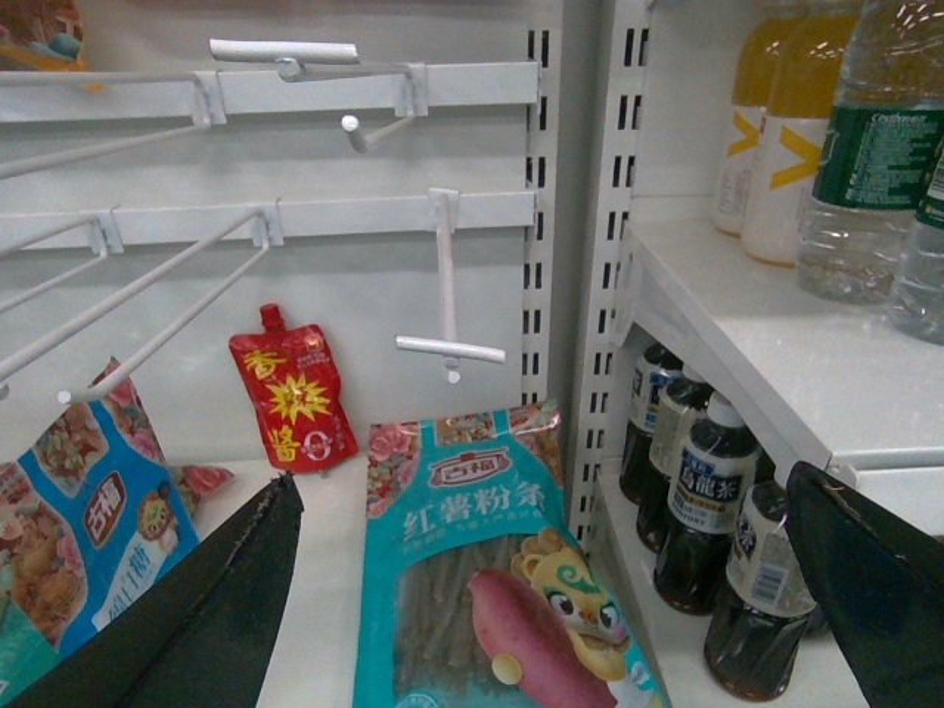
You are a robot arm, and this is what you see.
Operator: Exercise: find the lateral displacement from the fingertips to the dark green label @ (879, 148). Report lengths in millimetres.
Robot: right: 212
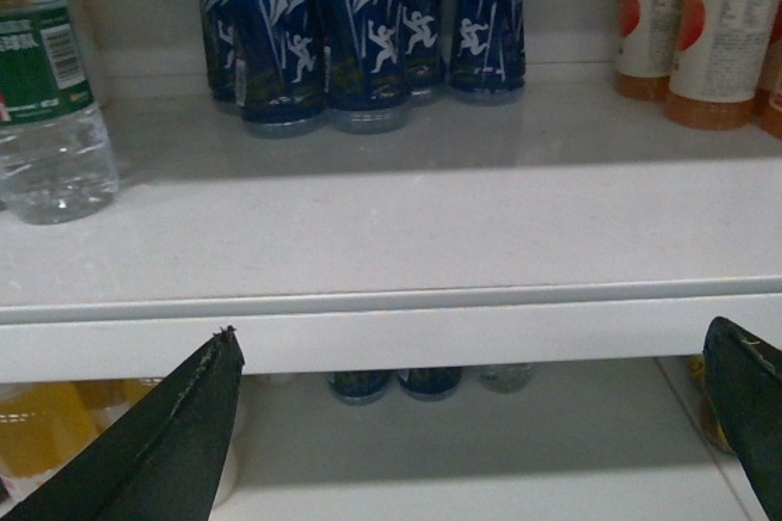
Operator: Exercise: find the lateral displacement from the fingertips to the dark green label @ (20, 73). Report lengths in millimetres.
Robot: left: 207
